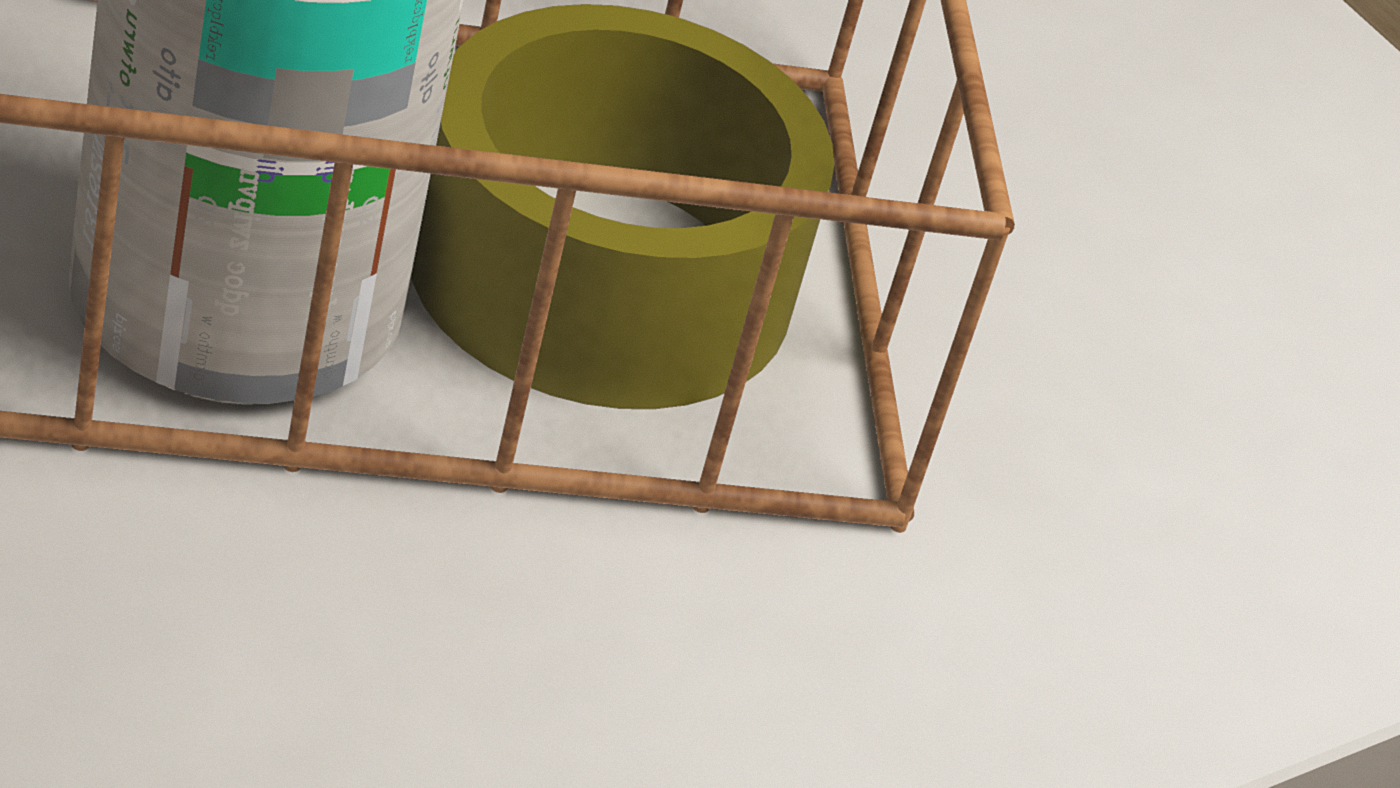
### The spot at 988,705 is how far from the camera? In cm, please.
The distance from the camera to the spot at 988,705 is 74.3 cm.

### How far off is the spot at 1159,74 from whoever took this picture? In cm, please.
From where the picture was taken, the spot at 1159,74 is about 94.4 cm away.

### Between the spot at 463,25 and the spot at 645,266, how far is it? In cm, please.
The real-world distance between the spot at 645,266 and the spot at 463,25 is approximately 14.6 cm.

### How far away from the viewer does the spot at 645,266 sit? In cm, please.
The range from the camera to the spot at 645,266 is 76.2 cm.

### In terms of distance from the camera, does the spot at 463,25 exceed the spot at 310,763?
Yes

